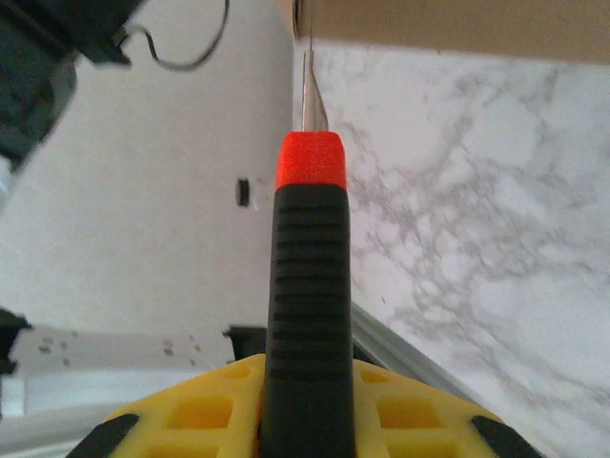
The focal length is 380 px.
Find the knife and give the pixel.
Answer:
(309, 315)

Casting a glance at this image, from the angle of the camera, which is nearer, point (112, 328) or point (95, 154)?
point (95, 154)

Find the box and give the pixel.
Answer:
(448, 24)

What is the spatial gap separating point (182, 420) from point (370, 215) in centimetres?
34.2

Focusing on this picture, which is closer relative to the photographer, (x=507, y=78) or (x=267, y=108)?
(x=507, y=78)

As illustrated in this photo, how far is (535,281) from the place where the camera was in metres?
0.216

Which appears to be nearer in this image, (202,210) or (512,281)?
(512,281)

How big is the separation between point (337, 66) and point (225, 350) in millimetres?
355

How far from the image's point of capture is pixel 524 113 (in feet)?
0.717

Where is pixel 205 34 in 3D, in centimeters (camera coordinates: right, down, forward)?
(-17.0, -33.7, 63.7)

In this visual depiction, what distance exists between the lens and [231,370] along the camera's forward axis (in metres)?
0.084

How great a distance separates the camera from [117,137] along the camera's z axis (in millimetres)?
613

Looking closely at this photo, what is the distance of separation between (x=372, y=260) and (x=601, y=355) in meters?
0.228

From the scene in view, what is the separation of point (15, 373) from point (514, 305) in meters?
0.374

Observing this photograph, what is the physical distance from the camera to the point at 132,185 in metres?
0.632

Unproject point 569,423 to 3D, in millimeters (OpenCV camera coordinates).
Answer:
(142, 103, 200)

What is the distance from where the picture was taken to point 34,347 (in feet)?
1.060

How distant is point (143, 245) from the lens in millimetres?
652

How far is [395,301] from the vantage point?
357mm
